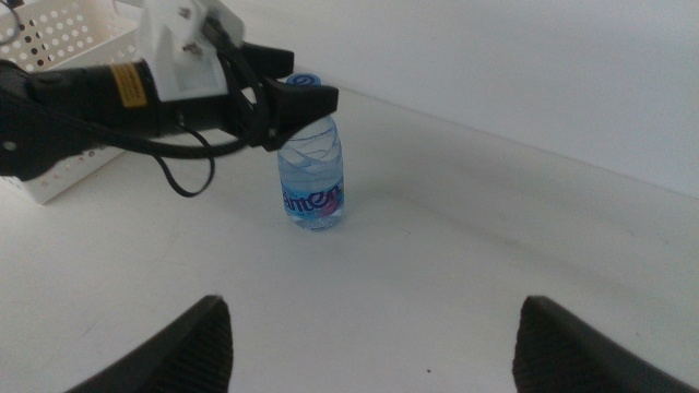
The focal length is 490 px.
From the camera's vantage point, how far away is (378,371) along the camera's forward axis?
41.5 centimetres

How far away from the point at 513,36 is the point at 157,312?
484 millimetres

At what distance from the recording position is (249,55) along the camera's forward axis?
41.6cm

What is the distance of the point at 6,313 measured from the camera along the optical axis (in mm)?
461

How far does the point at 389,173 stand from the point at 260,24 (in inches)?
14.30

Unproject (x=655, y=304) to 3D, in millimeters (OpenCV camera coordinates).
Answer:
(280, 99, 455)

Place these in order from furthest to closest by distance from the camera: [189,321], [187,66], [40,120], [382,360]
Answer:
[382,360], [187,66], [40,120], [189,321]

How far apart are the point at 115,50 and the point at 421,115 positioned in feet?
1.288

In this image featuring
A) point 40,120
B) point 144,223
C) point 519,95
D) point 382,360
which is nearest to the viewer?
point 40,120

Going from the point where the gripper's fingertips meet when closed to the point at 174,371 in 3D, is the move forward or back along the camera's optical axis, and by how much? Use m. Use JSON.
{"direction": "back", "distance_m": 0.032}

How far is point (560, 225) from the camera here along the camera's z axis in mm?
535

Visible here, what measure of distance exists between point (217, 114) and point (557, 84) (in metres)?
0.411

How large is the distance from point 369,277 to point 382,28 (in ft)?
1.167

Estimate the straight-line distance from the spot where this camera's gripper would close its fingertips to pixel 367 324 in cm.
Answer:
34.6

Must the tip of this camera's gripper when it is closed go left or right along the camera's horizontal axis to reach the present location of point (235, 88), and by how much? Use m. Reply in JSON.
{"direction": "left", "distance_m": 0.088}

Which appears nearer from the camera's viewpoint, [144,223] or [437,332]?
[437,332]

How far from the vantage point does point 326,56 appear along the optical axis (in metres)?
0.757

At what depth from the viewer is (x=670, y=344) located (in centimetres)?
42.3

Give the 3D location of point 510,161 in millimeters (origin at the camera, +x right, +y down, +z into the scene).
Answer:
(200, -43, 617)

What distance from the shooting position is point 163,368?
3.26 inches

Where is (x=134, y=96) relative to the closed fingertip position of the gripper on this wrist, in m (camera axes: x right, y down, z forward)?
(-0.148, -0.097, 0.209)

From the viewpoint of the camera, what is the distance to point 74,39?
692 mm

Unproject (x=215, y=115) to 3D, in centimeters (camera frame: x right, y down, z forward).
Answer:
(-9.8, -5.9, 36.3)

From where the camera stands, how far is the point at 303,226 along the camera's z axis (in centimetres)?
52.7

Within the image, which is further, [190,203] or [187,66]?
[190,203]

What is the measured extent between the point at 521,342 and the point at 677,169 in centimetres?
56.4
